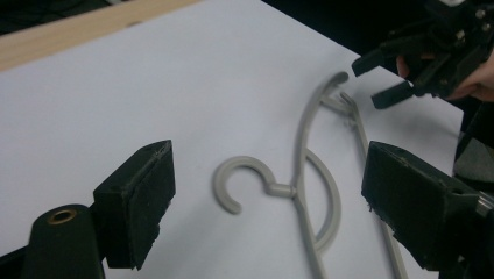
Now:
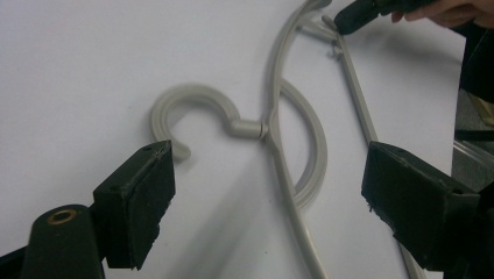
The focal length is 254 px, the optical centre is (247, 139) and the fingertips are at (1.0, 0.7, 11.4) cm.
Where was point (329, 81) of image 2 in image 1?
[344, 150]
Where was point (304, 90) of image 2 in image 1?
[324, 157]
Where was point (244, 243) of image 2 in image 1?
[276, 275]
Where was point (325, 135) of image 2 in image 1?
[340, 195]
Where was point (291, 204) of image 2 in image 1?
[312, 250]
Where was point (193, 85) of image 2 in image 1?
[242, 157]
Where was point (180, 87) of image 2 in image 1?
[232, 159]
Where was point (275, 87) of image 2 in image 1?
[301, 156]
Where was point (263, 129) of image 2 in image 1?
[293, 191]
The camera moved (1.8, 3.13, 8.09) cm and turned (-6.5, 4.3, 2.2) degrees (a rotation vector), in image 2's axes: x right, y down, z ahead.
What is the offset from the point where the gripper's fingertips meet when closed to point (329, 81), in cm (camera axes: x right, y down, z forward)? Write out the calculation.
Same point in image 1: (344, 150)
Lens distortion: small
Without the rotation = (344, 150) rotated by (6.5, -4.3, -2.2) degrees = (323, 118)
Parallax in y = 118 - 81 = 37 px
Pixels from centre = 118 - 139 = -21 px
Depth = (focal length * move down - pixels from centre * move ahead) / parallax = (254 * 3.13 - (-21) * 8.09) / 37 = (795.02 - (-169.89)) / 37 = 964.91 / 37 = 26.1 cm
Right of the camera = (x - centre x) * depth / focal length = (329 - 247) * 26.1 / 254 = 8.4 cm
Down from the camera = (y - centre y) * depth / focal length = (81 - 139) * 26.1 / 254 = -6.0 cm
Offset = (right, down, depth) - fingertips = (8.4, -6.0, 26.1) - (1.0, 0.7, 11.4) = (7.4, -6.7, 14.7) cm
Between the fingers? no
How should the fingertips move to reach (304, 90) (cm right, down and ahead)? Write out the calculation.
Same point in image 1: (324, 157)
Lens distortion: small
Without the rotation = (324, 157) rotated by (6.5, -4.3, -2.2) degrees = (304, 126)
Parallax in y = 126 - 90 = 36 px
Pixels from centre = 126 - 139 = -13 px
Depth = (focal length * move down - pixels from centre * move ahead) / parallax = (254 * 3.13 - (-13) * 8.09) / 36 = (795.02 - (-105.17)) / 36 = 900.19 / 36 = 25.0 cm
Right of the camera = (x - centre x) * depth / focal length = (304 - 247) * 25.0 / 254 = 5.6 cm
Down from the camera = (y - centre y) * depth / focal length = (90 - 139) * 25.0 / 254 = -4.8 cm
Offset = (right, down, depth) - fingertips = (5.6, -4.8, 25.0) - (1.0, 0.7, 11.4) = (4.6, -5.5, 13.6) cm
Between the fingers? no
